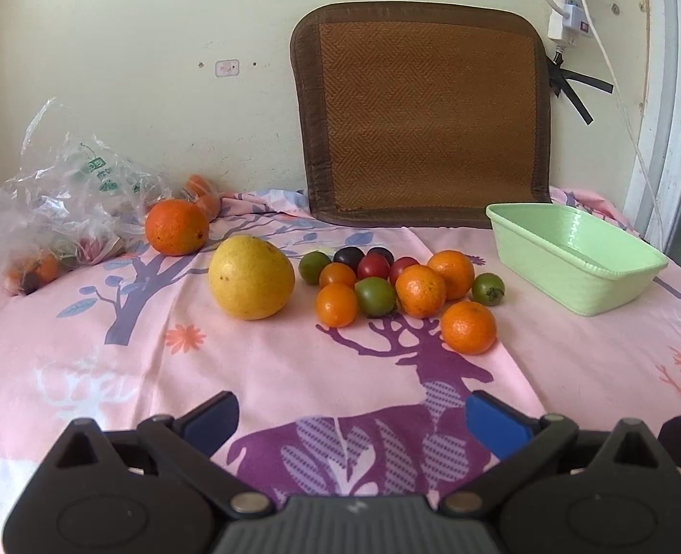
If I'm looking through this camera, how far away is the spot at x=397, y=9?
The camera is 40 cm from the spot at x=397, y=9.
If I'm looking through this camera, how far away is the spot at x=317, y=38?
The camera is 41 cm from the spot at x=317, y=38.
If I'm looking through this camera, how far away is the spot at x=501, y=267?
The camera is 35 cm from the spot at x=501, y=267.
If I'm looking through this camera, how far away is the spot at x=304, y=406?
The camera is 19 cm from the spot at x=304, y=406.
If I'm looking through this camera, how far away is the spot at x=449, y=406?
The camera is 19 cm from the spot at x=449, y=406.
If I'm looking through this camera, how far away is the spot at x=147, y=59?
The camera is 40 cm from the spot at x=147, y=59.
